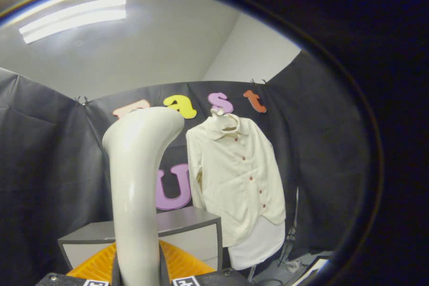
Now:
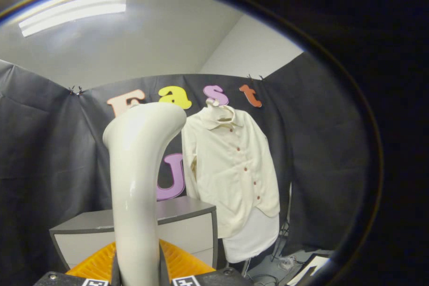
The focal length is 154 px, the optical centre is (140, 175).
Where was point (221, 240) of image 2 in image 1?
[226, 248]
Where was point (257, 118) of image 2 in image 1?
[261, 125]
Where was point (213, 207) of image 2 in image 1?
[218, 218]
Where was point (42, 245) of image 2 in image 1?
[50, 254]
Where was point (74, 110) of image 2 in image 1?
[80, 121]
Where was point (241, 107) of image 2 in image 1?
[245, 114]
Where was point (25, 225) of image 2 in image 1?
[34, 235]
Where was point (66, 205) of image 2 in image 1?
[75, 215]
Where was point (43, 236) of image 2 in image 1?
[51, 246]
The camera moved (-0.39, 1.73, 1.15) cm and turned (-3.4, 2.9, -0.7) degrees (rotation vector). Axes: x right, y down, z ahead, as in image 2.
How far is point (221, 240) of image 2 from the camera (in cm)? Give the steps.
Match in image 1: (226, 248)
Lens distortion: too large to triangulate
Depth by eye ~ 49.7 cm
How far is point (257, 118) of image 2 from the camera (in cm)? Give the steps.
Match in image 1: (261, 125)
Lens distortion: too large to triangulate
Depth by eye ~ 88.9 cm
